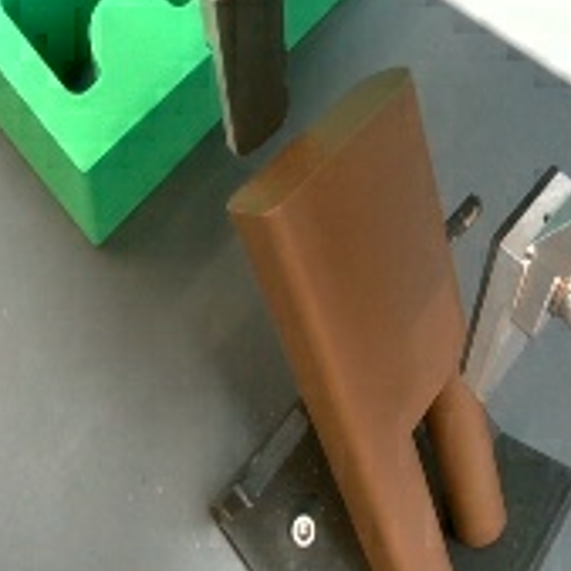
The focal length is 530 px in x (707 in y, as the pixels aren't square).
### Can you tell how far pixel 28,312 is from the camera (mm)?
219 mm.

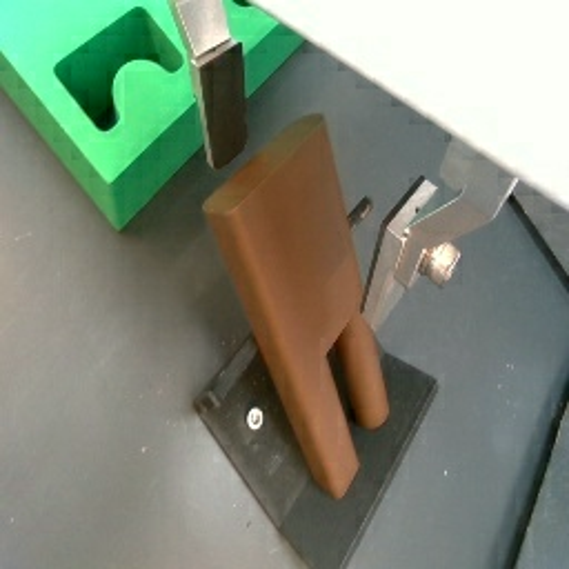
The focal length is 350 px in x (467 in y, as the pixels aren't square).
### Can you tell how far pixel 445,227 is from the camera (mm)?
98 mm.

